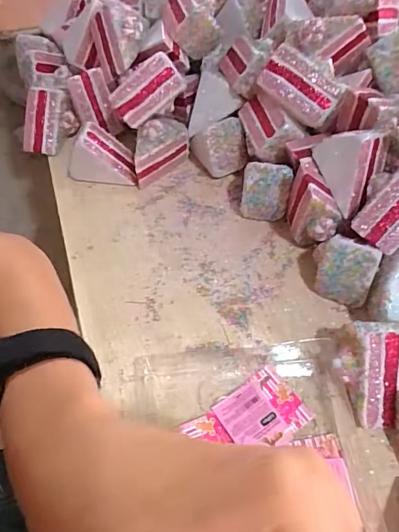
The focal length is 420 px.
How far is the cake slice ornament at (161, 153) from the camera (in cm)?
53.7
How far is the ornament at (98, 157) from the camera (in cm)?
53.4
